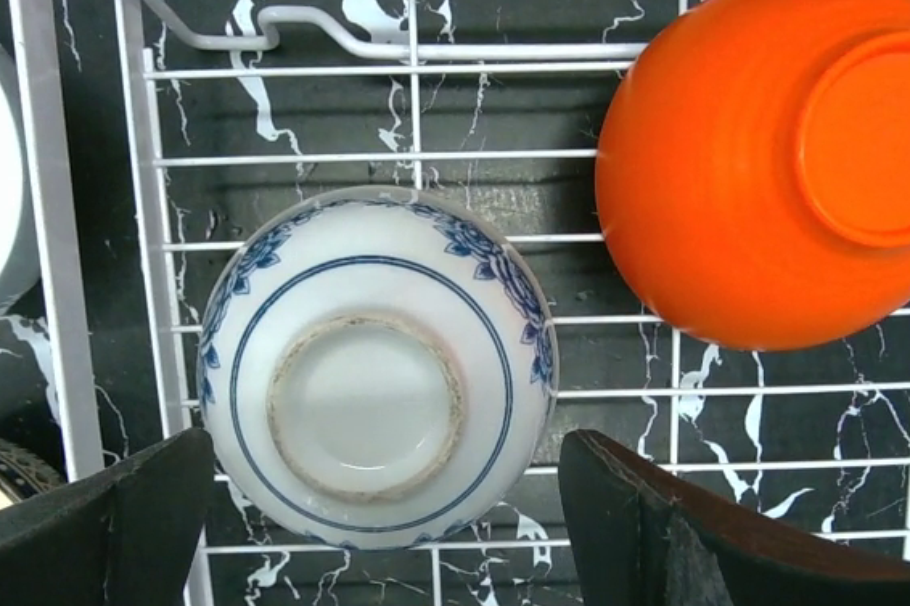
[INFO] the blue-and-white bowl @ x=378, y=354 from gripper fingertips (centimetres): 2.1
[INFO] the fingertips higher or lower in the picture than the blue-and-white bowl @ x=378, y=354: lower
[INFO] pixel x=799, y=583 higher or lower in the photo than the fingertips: lower
